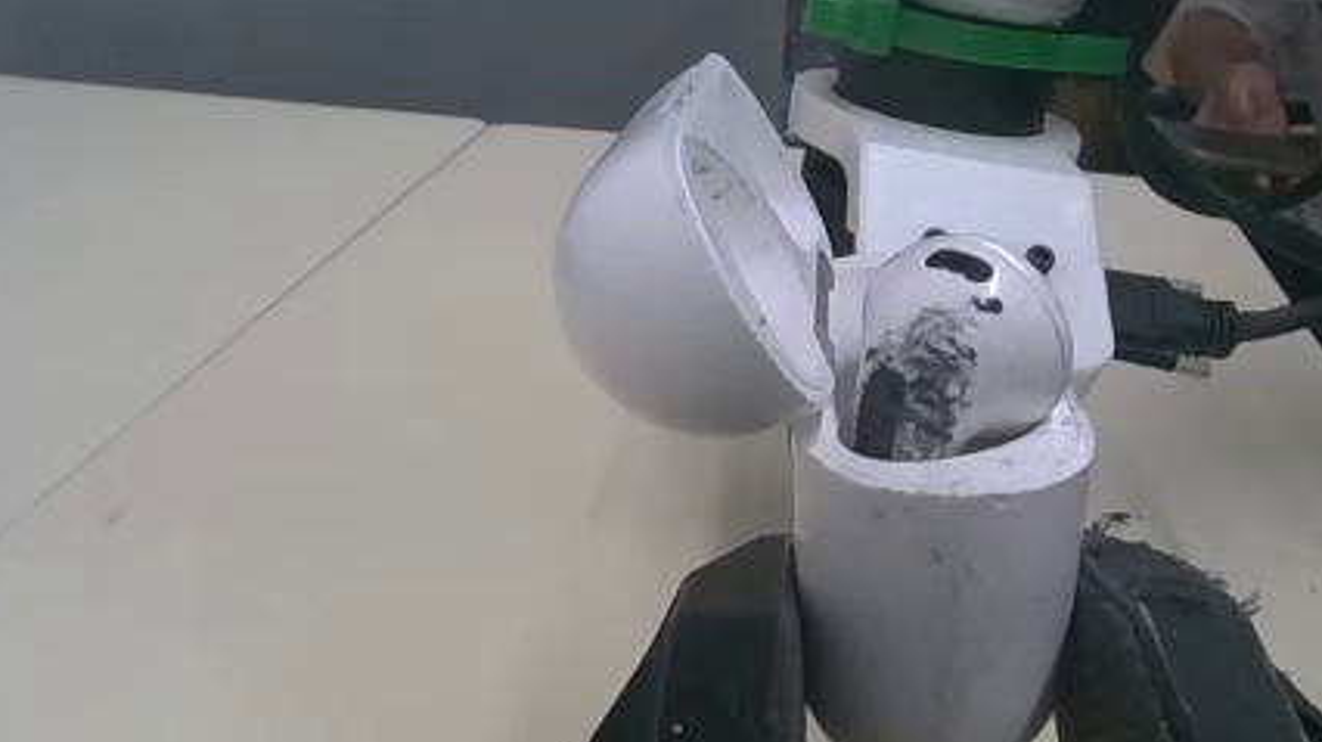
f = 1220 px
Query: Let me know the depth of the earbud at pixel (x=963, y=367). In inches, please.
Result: 3.1
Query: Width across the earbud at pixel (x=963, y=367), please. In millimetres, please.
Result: 13
